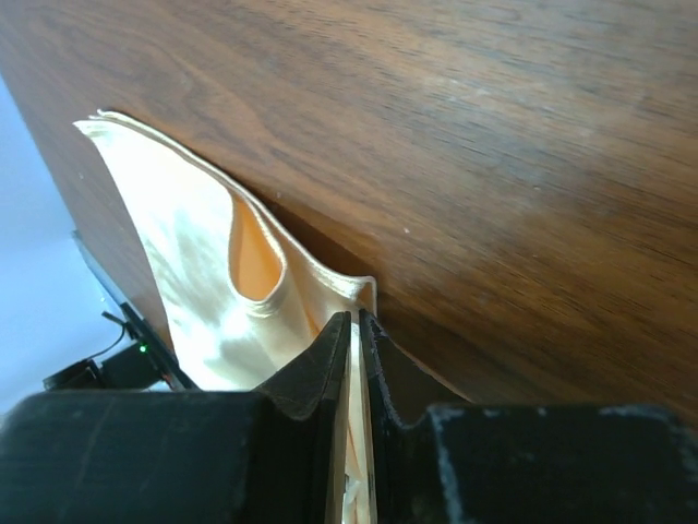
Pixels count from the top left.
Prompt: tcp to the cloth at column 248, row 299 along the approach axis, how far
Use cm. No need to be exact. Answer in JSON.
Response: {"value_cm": 3}

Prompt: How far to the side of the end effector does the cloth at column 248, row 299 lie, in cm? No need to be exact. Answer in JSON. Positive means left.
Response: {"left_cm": 5}

